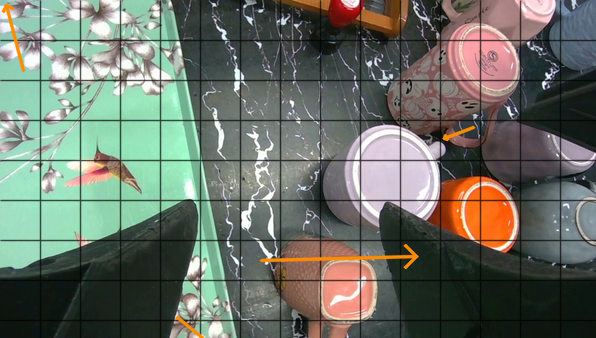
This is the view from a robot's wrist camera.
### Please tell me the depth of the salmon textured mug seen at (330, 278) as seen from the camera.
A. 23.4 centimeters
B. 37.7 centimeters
A

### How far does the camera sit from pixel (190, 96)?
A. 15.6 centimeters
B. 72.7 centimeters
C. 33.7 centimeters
C

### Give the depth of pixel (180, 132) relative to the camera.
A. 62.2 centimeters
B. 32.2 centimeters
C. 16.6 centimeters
B

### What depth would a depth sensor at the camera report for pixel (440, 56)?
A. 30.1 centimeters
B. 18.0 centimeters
A

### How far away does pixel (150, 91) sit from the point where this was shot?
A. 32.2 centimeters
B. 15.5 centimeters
A

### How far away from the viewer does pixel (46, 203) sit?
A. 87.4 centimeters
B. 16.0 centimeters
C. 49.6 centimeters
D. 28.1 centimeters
D

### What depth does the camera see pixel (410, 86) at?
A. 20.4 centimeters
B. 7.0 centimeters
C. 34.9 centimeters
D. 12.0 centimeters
C

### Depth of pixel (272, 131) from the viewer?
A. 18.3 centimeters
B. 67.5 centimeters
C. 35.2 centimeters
C

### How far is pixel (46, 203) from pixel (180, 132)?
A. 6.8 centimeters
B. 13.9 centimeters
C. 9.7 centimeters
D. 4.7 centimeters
B

